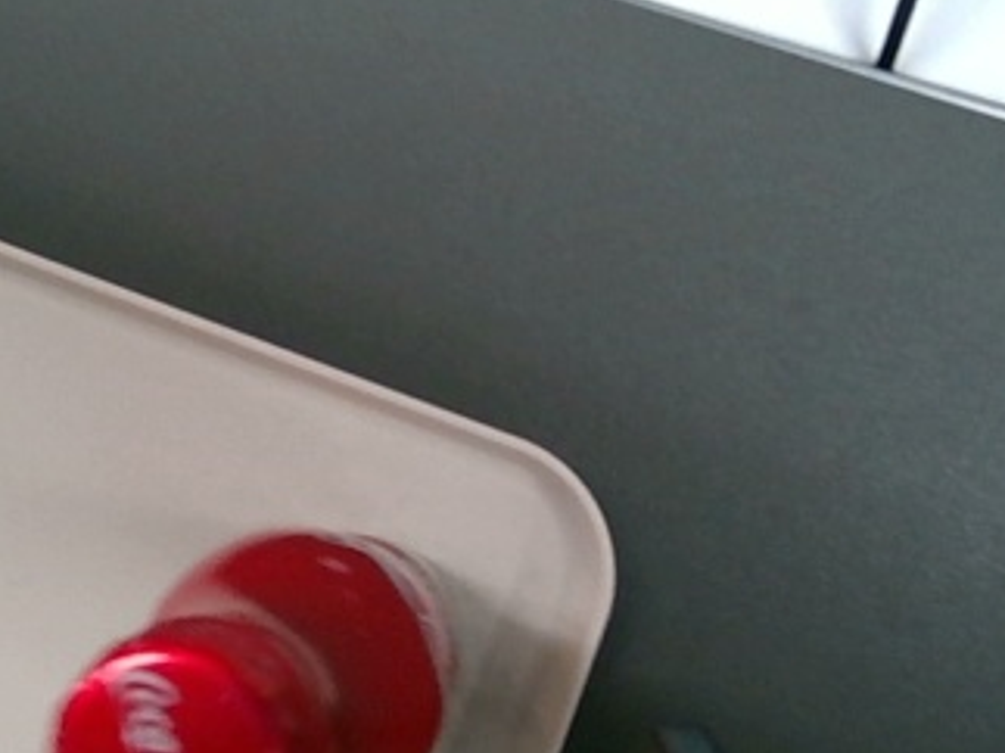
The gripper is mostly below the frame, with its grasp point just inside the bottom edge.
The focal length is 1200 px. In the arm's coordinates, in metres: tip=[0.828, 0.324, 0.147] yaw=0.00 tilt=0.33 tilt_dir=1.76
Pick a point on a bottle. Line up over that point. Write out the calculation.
Bottle: pixel (250, 717)
Spot straight below the gripper: (281, 749)
Error right in the image ~ 0.000 m
Error up in the image ~ 0.007 m
Image right, in the arm's axes = (cos(yaw), sin(yaw)) = (cos(0.00), sin(0.00)) = (1.000, 0.000)
Image up, in the arm's axes = (-sin(yaw), cos(yaw)) = (0.000, 1.000)
Move = error right * image right + error up * image up = 0.000 * (1.000, 0.000) + 0.007 * (0.000, 1.000) = (0.000, 0.007) m
Target = tip + move = (0.828, 0.324) + (0.000, 0.007) = (0.828, 0.331) m
Distance to move = sqrt(0.000**2 + 0.007**2) = 0.007 m
Lined up to begin with (within 0.02 m)? 0.007 < 0.02, so yes
